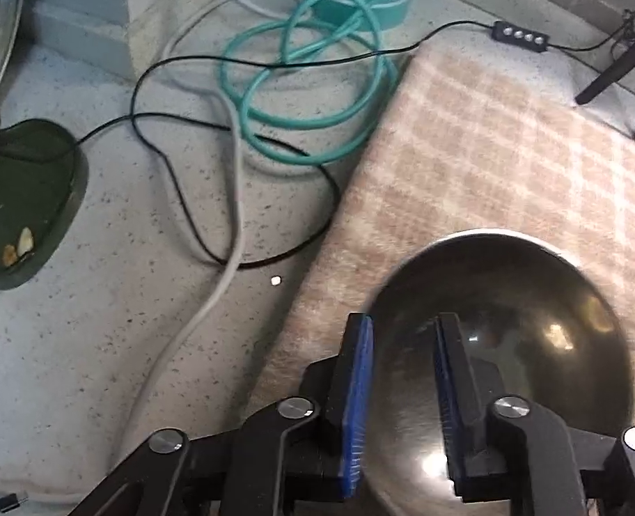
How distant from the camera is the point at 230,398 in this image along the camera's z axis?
9.50 inches

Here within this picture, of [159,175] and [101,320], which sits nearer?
[101,320]

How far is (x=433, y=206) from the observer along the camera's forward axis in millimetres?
265

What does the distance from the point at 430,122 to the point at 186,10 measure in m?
0.24

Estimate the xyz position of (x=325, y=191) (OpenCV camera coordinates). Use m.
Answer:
(0.005, -0.046, 0.298)

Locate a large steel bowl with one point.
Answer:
(501,379)

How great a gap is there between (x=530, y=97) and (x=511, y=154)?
0.08m

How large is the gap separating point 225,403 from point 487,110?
11.27 inches

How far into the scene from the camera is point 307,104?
0.33 m

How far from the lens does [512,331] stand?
0.20 meters

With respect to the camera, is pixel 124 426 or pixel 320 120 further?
pixel 320 120

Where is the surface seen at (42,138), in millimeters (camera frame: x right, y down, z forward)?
(-218, -82, 274)

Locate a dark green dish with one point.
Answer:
(21,205)

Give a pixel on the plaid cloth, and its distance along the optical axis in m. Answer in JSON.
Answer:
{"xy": [515, 143], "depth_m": 0.296}

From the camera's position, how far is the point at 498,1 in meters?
0.40

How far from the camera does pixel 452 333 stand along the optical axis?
105mm

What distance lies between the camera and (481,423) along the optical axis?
0.241ft

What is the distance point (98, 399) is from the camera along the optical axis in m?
0.23

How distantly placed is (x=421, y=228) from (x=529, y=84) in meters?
0.25

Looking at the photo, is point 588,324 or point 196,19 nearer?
point 588,324
